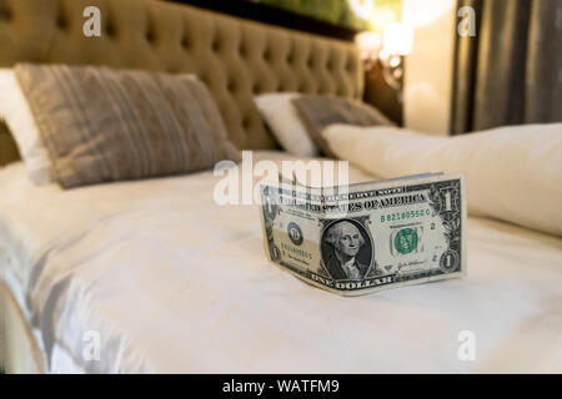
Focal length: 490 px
What distance is the brown decorative pillow located at (121, 124) from the camera at?

1.30 m

Can you tell how far the point at (344, 67) is from the camera?

2.58 m

Who's farther from the camera here, the white pillow located at (286, 122) or the point at (410, 321)?

the white pillow located at (286, 122)

What's farther from the viewpoint: the warm lamp light located at (387, 51) or the point at (301, 220)?

the warm lamp light located at (387, 51)

From the brown decorative pillow located at (121, 124), how far is the warm lamp light located at (387, 51)?

1.67 m

Guess how far the point at (356, 240) is from the lens.

0.75 m

